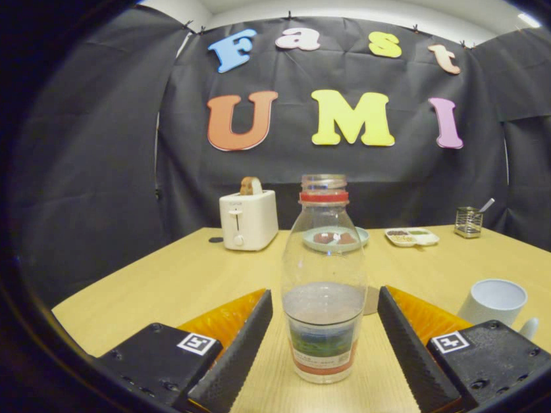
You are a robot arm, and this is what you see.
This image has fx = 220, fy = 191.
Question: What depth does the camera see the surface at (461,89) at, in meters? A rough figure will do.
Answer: Roughly 0.65 meters.

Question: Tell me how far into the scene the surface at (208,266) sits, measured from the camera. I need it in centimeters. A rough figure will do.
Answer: The surface at (208,266) sits about 48 centimeters away.

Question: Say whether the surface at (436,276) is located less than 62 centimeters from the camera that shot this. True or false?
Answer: true

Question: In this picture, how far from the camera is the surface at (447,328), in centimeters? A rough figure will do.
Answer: Roughly 6 centimeters.

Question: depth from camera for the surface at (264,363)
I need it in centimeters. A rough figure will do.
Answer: Roughly 18 centimeters.

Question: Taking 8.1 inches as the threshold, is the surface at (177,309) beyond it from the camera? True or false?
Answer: true

